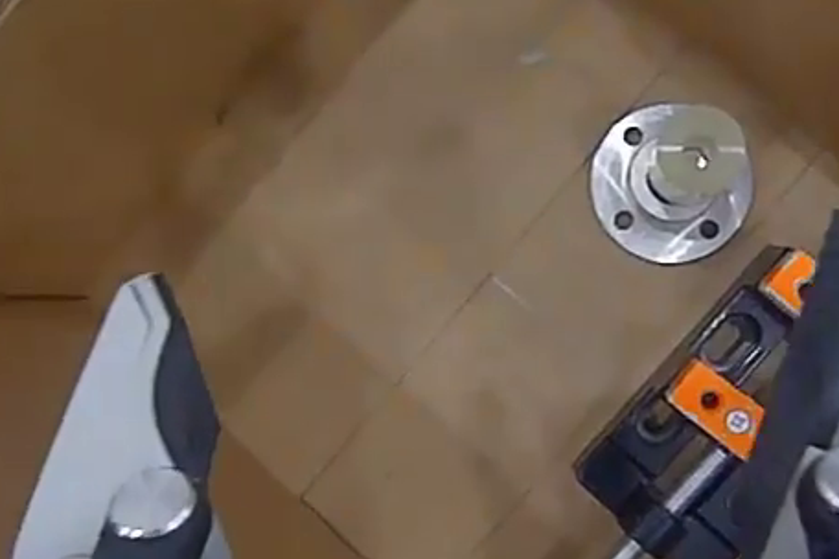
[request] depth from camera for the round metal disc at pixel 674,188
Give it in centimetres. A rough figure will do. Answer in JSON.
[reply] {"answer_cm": 31}
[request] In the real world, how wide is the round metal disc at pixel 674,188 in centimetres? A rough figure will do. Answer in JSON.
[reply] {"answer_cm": 6}
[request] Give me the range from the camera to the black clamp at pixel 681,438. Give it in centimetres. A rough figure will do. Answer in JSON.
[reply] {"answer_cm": 29}
